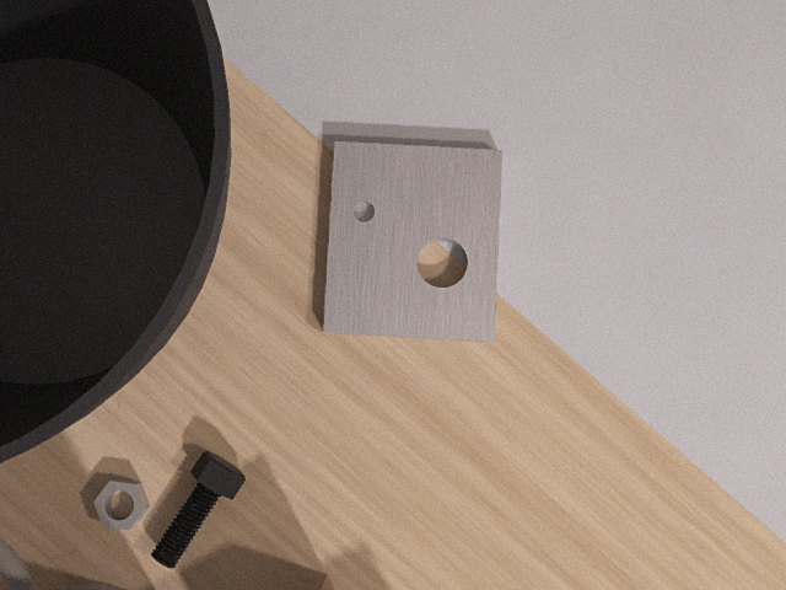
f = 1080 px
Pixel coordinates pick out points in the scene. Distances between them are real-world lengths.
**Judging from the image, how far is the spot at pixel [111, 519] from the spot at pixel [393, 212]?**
17.6 centimeters

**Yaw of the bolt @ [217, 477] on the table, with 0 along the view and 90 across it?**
33°

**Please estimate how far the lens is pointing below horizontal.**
84°

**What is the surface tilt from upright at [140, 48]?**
12°

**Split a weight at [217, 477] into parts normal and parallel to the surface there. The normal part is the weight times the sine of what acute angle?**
90°

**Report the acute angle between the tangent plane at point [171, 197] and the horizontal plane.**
0°

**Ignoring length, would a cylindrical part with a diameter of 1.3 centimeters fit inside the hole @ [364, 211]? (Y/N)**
N

